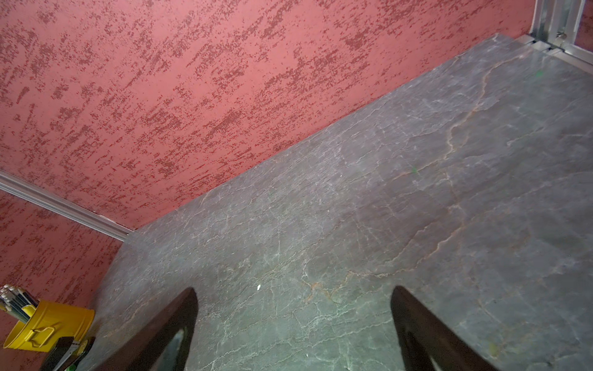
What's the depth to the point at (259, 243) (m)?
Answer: That's 0.36 m.
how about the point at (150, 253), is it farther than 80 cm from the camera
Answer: No.
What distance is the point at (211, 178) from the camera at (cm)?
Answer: About 57 cm.
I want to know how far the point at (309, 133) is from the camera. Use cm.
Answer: Somewhere near 46 cm.
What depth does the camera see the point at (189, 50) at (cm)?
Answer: About 35 cm.
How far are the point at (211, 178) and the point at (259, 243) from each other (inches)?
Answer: Just about 11 in.
